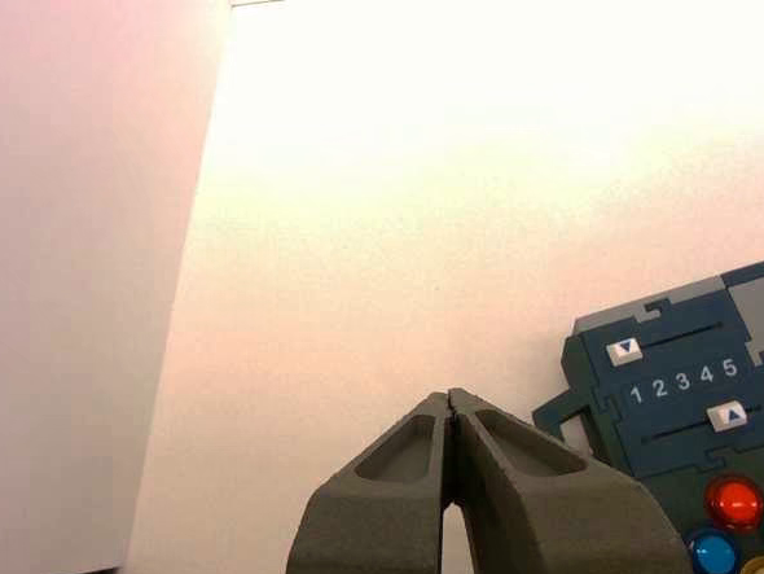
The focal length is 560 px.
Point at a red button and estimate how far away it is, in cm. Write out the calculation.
Pixel: (734, 498)
Edge pixels: (734, 476), (734, 530)
Size in the image = 530 - 476 = 54 px
True size ≈ 3.1 cm
Distance from the camera = focal length × true size / size in the image = 560 × 3.1 / 54 = 32.1 cm
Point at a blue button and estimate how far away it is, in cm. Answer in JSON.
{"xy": [712, 550], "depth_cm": 31.9}
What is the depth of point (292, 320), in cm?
52.4
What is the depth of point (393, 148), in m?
0.559
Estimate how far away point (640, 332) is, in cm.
37.1
